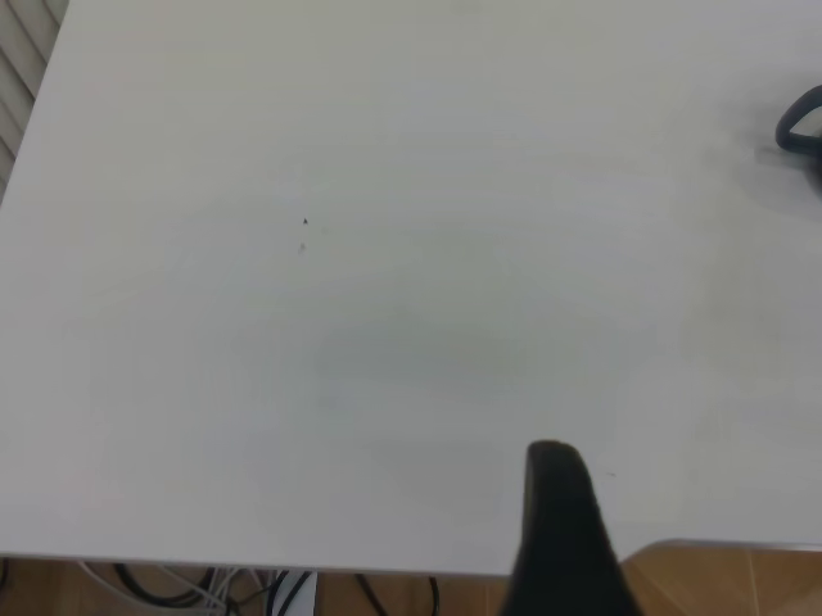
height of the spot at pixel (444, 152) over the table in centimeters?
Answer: Measured up from the table, the spot at pixel (444, 152) is at 0.0 cm.
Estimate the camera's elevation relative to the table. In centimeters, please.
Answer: The lens's height over the table is 47.9 cm.
